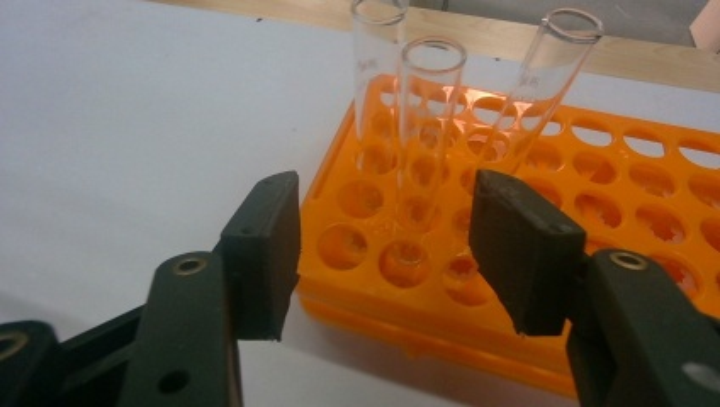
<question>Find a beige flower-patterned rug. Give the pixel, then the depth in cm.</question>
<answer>No beige flower-patterned rug in view, so I can't say.</answer>
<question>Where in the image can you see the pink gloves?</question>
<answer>I can't see the pink gloves here.</answer>
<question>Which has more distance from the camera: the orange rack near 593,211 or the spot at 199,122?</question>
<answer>The spot at 199,122 is the farther one.</answer>
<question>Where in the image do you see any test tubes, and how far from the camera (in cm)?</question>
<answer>423,128, 10.0cm</answer>
